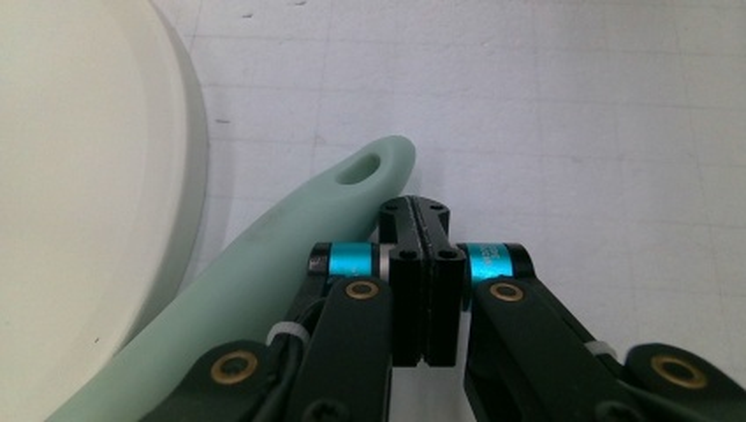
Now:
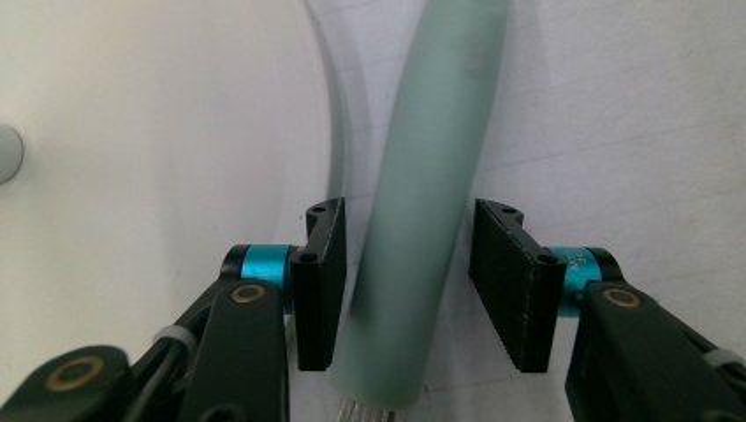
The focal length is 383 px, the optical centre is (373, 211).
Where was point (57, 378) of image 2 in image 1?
on the gripper
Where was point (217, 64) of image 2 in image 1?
[89, 157]
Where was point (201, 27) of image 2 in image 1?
[90, 119]
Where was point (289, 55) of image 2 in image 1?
[157, 171]
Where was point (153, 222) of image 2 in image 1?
out of view
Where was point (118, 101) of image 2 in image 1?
out of view
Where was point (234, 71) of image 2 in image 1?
[102, 169]
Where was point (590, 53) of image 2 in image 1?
hidden
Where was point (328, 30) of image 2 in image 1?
[215, 154]
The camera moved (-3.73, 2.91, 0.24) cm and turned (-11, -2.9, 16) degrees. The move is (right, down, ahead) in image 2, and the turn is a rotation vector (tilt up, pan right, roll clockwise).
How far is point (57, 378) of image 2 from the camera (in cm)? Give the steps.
Same point in image 1: it moves with the camera, so can't triangulate
Depth by eye ≈ 4.9 cm
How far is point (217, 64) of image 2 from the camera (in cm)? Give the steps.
Same point in image 1: (89, 157)
Lens distortion: small
Without the rotation = (89, 157) rotated by (11, 2.9, -16) degrees = (97, 162)
Disparity in x = 97 - 217 = -120 px
Pixels from centre = 97 - 373 = -276 px
Depth = (focal length · move right - pixels from centre · move ahead) / disparity = (383 · (-3.73) - (-276) · 0.24) / (-120) = (-1428.59 - (-66.24)) / (-120) = -1362.35 / (-120) = 11.4 cm
